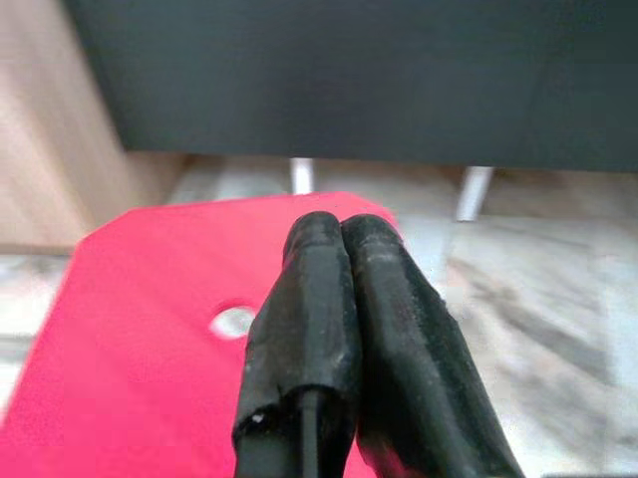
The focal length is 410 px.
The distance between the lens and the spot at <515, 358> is 71.5 cm.
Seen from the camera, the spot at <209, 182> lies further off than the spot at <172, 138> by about 26.1 cm.
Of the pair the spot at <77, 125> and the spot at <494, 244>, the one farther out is the spot at <494, 244>.
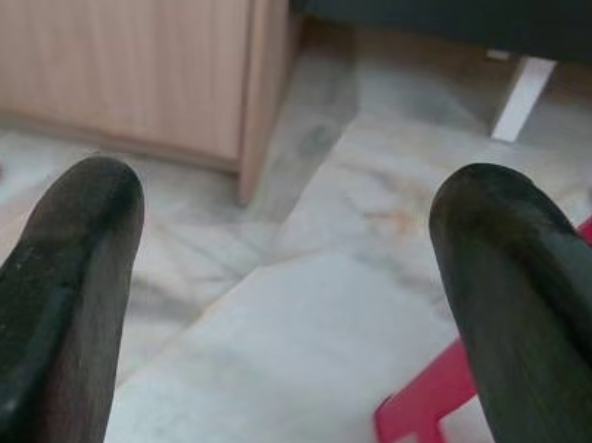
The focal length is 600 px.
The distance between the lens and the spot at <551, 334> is 7.1 cm.
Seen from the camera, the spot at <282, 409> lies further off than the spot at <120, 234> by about 58.0 cm.
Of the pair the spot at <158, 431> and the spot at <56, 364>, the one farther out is the spot at <158, 431>.
